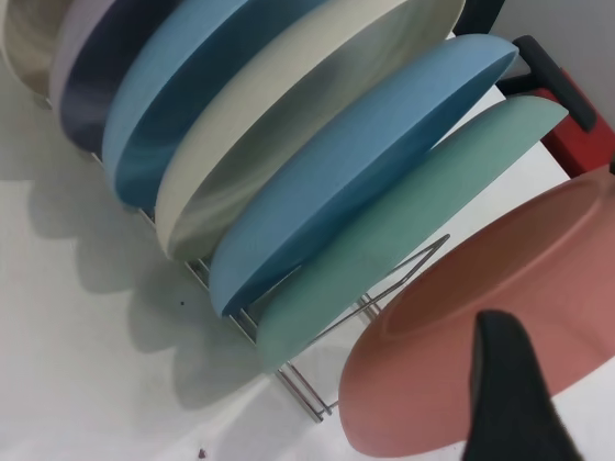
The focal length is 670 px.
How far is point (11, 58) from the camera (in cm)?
32.8
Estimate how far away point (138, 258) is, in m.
0.377
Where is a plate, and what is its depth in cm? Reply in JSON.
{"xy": [387, 132], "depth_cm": 26.6}
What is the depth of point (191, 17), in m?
0.271
